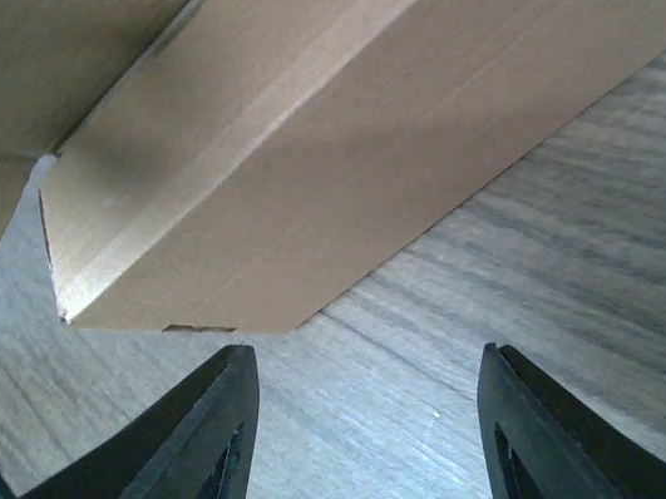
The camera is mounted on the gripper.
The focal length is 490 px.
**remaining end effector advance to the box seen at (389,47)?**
0.030 m from the fingertips.

